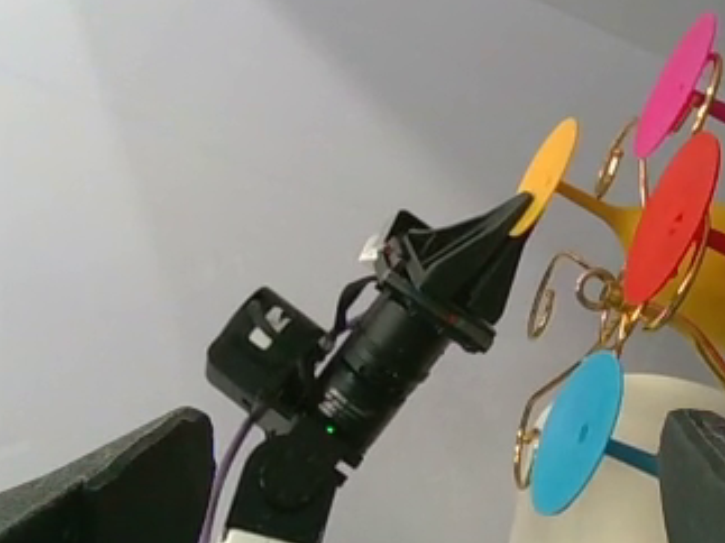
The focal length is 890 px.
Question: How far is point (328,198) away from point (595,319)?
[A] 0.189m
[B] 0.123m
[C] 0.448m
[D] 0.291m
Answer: [D] 0.291m

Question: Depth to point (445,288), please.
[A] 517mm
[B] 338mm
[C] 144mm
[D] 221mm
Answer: [A] 517mm

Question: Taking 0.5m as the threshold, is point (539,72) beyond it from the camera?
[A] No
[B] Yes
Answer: [B] Yes

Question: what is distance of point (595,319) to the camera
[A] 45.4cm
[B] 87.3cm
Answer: [B] 87.3cm

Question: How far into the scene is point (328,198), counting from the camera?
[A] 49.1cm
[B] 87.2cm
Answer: [B] 87.2cm

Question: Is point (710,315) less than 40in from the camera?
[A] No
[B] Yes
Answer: [B] Yes

